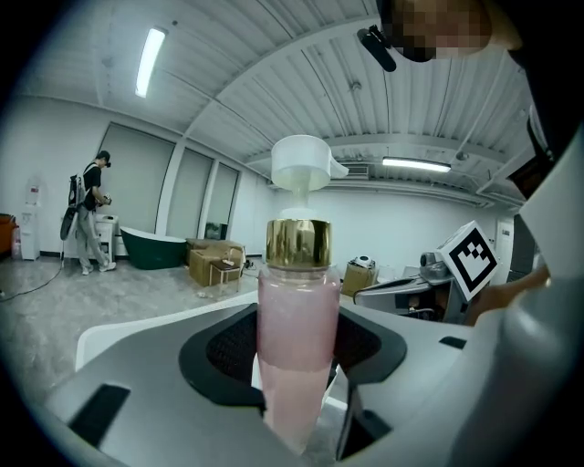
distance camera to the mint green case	Can't see any mint green case
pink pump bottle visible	Yep
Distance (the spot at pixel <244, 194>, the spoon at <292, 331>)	No spoon visible
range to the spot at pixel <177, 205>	2.59 metres
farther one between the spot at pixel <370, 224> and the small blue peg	No small blue peg in this image
